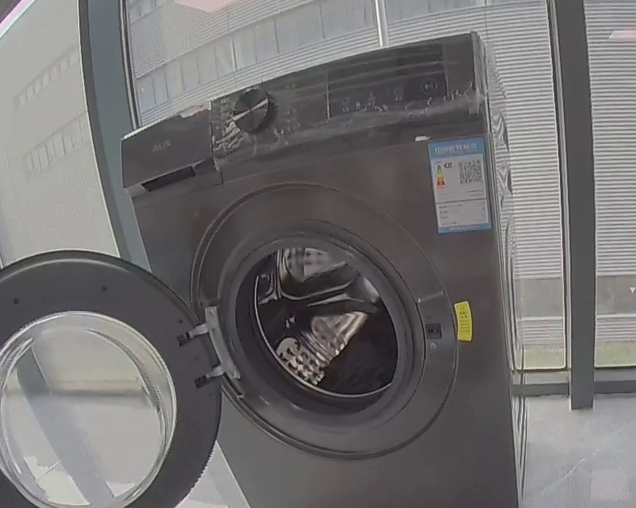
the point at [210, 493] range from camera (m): 1.05
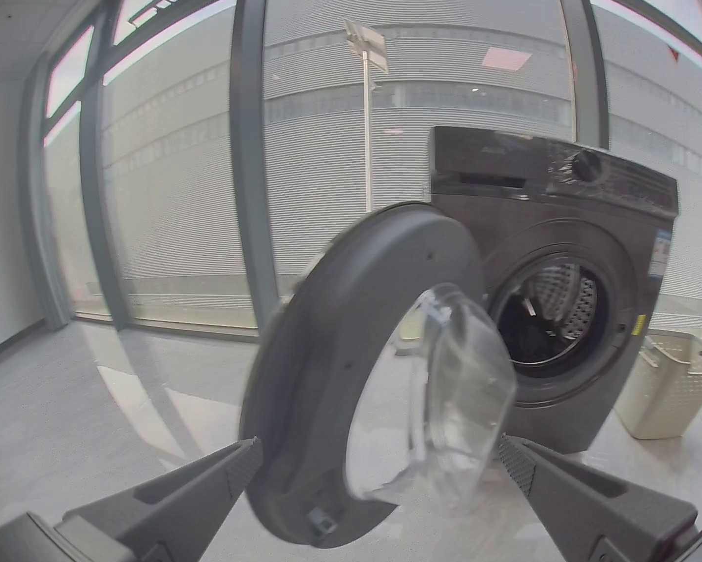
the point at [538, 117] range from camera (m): 0.81
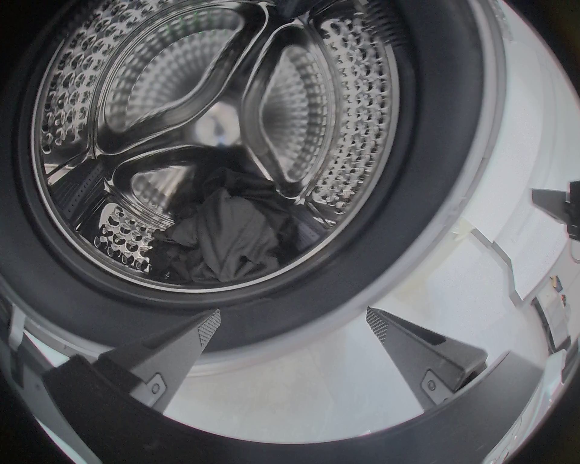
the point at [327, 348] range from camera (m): 0.38
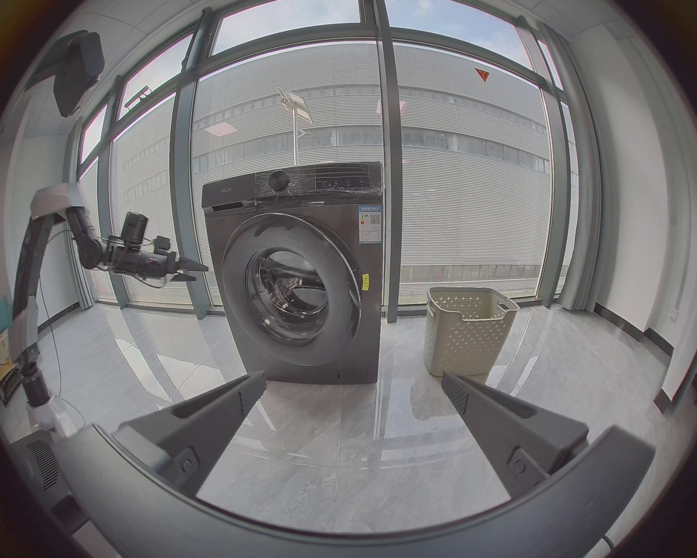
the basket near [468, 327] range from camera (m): 0.64
